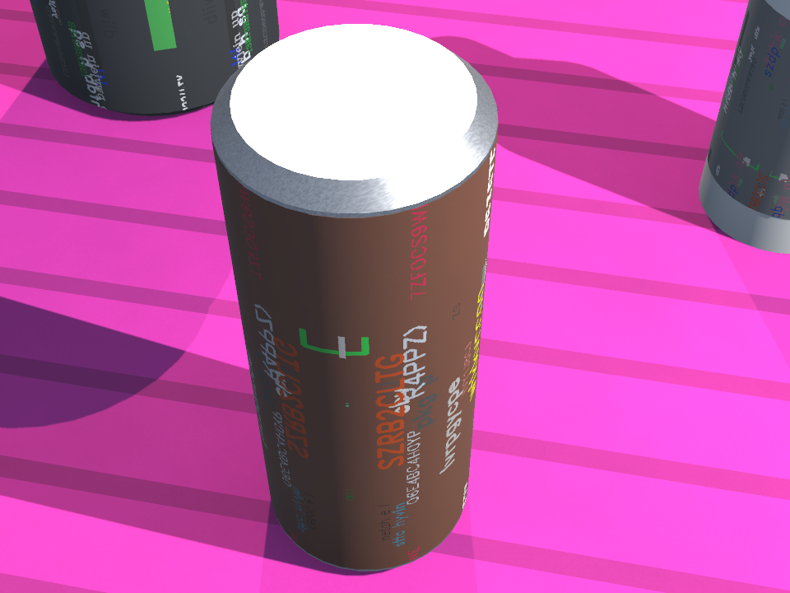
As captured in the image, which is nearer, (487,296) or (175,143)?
(487,296)

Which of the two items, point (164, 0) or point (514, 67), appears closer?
point (164, 0)

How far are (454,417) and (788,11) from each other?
0.152 metres

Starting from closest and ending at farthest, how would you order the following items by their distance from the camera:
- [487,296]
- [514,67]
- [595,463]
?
[595,463] → [487,296] → [514,67]

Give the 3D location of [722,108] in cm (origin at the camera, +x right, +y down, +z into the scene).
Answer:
(10.3, -5.9, 35.3)

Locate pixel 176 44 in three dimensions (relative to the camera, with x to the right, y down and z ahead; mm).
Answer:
(-75, -86, 381)

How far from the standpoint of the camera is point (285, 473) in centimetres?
26.3

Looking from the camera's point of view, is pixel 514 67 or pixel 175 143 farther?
pixel 514 67

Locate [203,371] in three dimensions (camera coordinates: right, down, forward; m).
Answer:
(-0.057, 0.022, 0.331)

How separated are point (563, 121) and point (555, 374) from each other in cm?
11.6

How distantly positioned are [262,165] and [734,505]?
17.5cm

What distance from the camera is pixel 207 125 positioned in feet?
1.330

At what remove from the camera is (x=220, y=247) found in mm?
364

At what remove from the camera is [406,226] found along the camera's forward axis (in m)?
0.193

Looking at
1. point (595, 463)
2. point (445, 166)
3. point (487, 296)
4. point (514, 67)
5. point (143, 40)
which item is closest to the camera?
point (445, 166)

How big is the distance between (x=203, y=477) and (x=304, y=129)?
0.140 m

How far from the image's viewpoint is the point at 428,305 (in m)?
0.212

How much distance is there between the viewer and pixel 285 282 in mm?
206

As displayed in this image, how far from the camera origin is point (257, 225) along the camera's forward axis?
0.654 ft

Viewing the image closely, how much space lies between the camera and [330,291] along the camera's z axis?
204mm

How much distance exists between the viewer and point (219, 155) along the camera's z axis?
7.81 inches

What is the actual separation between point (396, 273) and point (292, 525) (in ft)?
0.342

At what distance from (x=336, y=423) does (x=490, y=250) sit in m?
0.141
